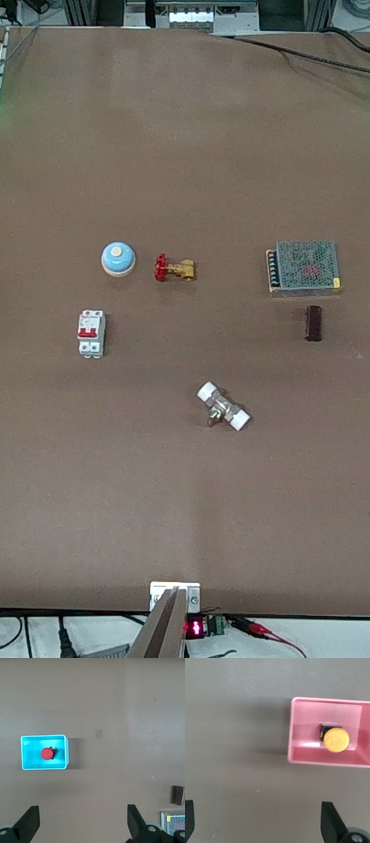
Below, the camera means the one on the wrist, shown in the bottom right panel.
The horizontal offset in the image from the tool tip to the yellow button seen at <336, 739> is 0.109 m right.
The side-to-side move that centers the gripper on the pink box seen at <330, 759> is 0.113 m right.
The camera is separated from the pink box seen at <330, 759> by 0.382 m.
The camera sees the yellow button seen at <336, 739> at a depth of 0.338 m.
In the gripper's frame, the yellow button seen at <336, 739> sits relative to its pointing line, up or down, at 0.022 m up.
